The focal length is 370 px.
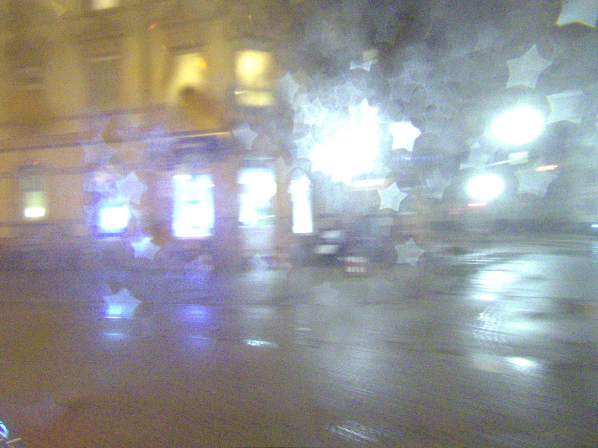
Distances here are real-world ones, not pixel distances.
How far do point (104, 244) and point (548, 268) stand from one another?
14641 mm

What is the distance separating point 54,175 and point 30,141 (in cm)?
162

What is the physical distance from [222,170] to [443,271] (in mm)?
7391

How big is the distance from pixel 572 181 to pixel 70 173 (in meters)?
56.8

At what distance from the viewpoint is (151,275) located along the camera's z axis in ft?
38.2

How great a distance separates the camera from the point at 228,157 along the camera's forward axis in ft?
39.8

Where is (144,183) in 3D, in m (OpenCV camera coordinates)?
(-5.46, -1.40, 12.82)

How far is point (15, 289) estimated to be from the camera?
9467 millimetres

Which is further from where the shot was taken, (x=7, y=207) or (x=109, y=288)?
(x=7, y=207)

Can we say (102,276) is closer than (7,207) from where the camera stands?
Yes

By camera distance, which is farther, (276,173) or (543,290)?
(276,173)

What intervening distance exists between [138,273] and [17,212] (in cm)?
618

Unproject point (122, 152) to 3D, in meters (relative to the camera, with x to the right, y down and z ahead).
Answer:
(-6.31, -2.50, 12.97)

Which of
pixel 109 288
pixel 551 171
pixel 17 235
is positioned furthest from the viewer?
pixel 551 171

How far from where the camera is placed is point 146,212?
1266 centimetres

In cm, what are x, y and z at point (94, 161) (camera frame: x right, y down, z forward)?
(-748, -223, 1322)

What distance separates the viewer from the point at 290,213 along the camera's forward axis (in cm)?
1299

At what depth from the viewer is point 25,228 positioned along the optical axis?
13689mm

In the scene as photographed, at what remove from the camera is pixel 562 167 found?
51322mm

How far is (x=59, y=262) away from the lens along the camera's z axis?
1319 cm

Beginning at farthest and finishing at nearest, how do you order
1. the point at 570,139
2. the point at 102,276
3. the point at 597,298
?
the point at 570,139
the point at 102,276
the point at 597,298

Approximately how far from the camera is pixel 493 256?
15.3 m

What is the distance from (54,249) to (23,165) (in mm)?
3443
